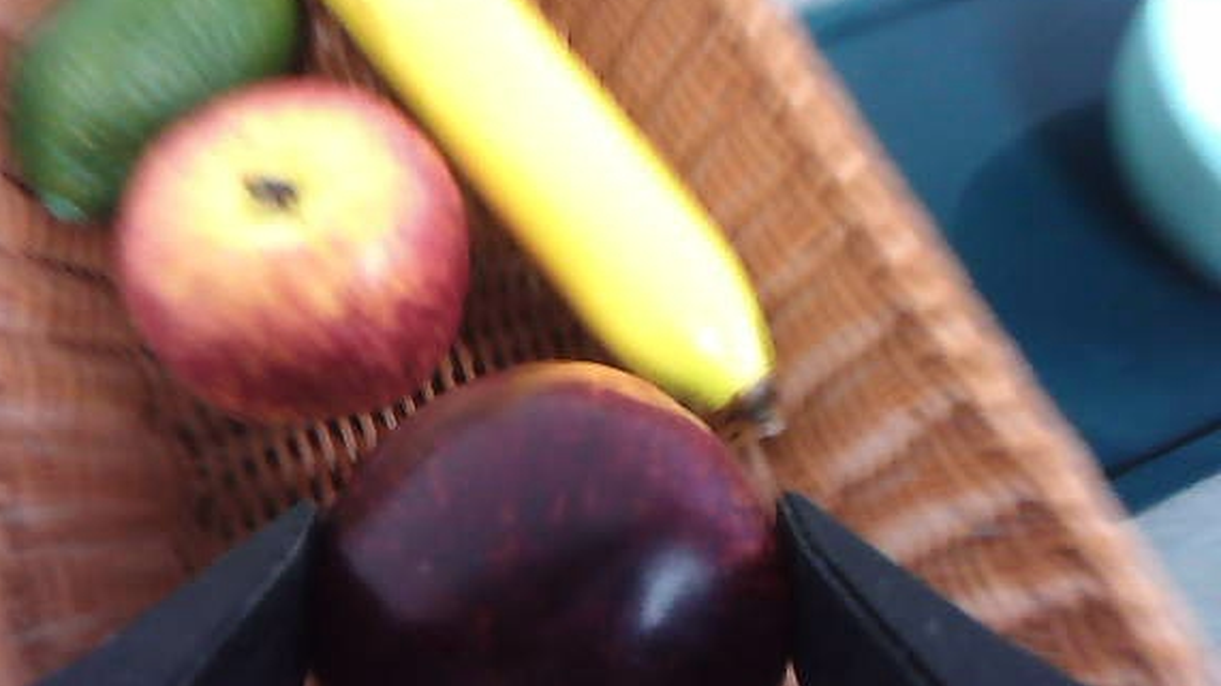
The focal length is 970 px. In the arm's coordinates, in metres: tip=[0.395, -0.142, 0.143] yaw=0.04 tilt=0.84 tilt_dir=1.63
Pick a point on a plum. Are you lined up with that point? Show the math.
Plum: pixel (552, 582)
Where the gripper would land, going straight down: (560, 527)
Offset right in the picture ≈ 0.000 m
Offset up in the picture ≈ -0.010 m
Picture right, in the arm's axes = (cos(yaw), sin(yaw)) = (cos(0.04), sin(0.04)) = (0.999, 0.040)
Picture up, in the arm's axes = (-sin(yaw), cos(yaw)) = (-0.040, 0.999)
Move = offset right × picture right + offset up × picture up = 0.000 × (0.999, 0.040) + (-0.010) × (-0.040, 0.999) = (0.000, -0.010) m
Goal = tip + move = (0.395, -0.142) + (0.000, -0.010) = (0.395, -0.152) m
Length of the move = √(0.000² + (-0.010)²) = 0.010 m
Lined up (within 0.02 m)? 0.010 < 0.02, so yes
